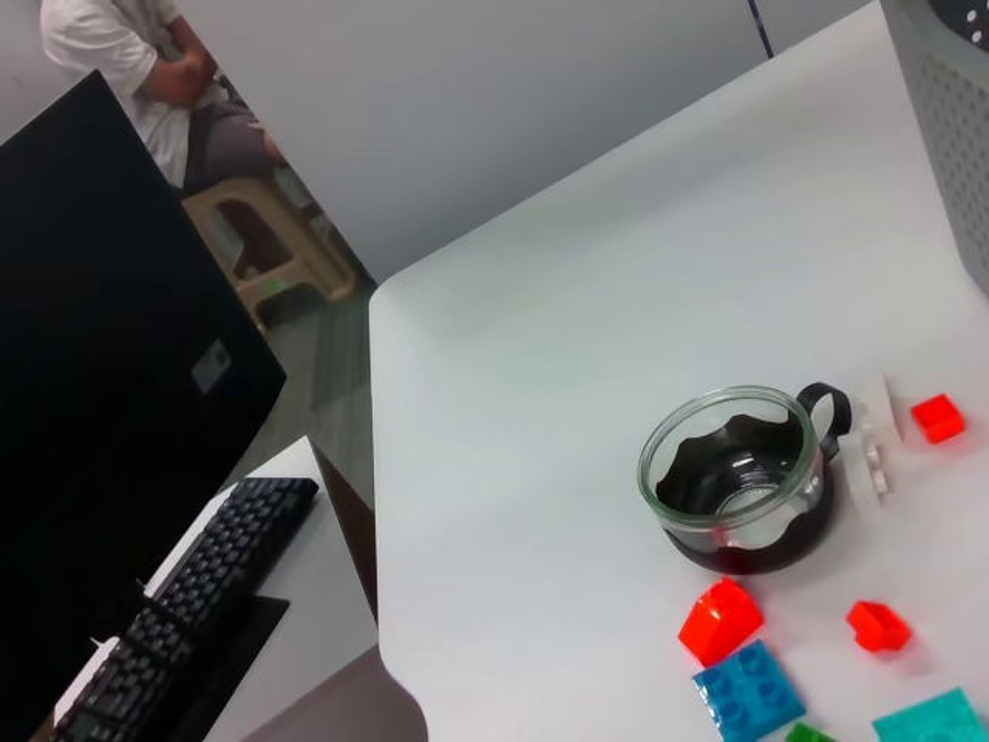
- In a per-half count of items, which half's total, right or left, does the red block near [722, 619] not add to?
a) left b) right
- a) left
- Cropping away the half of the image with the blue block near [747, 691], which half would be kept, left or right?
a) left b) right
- a) left
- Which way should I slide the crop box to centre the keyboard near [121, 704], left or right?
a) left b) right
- a) left
